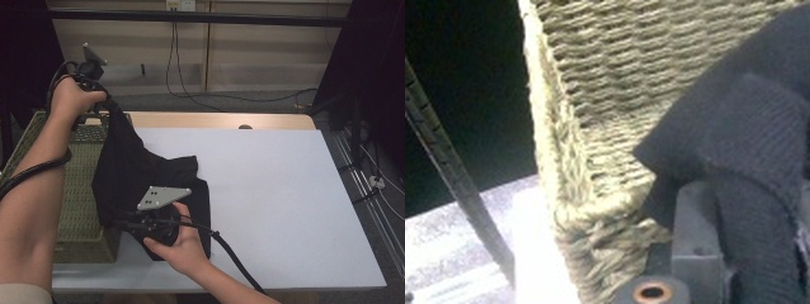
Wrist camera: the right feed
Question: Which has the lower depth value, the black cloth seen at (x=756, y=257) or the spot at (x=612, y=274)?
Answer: black cloth seen at (x=756, y=257)

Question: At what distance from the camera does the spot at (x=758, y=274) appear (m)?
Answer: 0.075

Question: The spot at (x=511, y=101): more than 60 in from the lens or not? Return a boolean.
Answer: False

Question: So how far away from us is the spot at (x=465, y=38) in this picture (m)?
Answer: 1.093

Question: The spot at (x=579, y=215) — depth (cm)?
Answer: 12.4

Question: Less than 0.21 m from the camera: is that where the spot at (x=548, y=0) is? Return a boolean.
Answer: False

